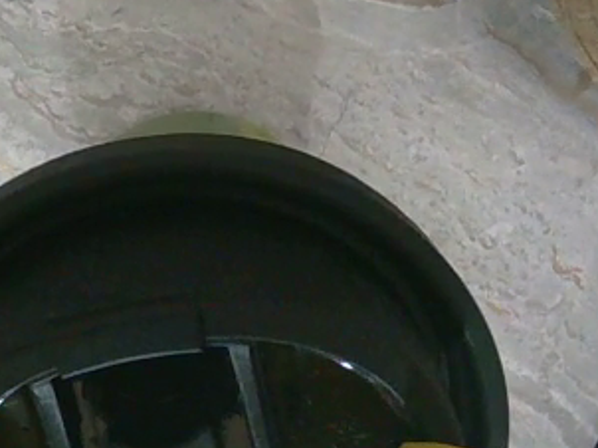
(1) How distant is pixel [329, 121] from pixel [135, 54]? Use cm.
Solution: 5.5 centimetres.
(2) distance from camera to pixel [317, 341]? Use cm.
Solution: 8.7 centimetres.
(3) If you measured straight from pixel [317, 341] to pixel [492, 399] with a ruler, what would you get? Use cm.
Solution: 3.6 centimetres.
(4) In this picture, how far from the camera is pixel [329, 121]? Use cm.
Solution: 21.1 centimetres.
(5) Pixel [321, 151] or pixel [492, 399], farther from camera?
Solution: Pixel [321, 151].
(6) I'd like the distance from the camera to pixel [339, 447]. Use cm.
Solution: 9.4 centimetres.
